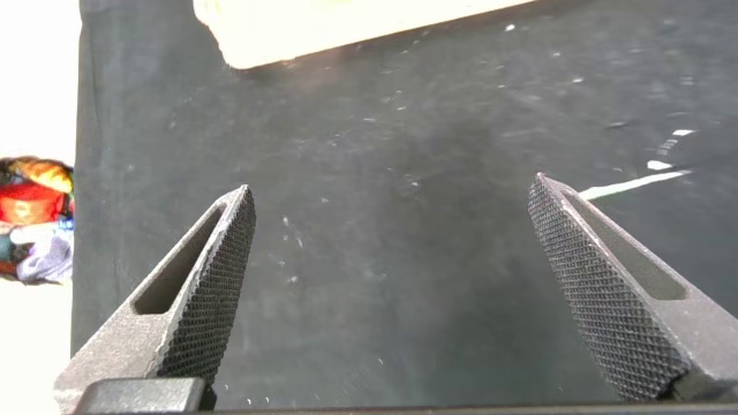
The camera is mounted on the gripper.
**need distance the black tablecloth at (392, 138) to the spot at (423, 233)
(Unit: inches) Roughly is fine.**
4 inches

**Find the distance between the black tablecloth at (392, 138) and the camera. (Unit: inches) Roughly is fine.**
15 inches

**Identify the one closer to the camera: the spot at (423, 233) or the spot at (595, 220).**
the spot at (595, 220)

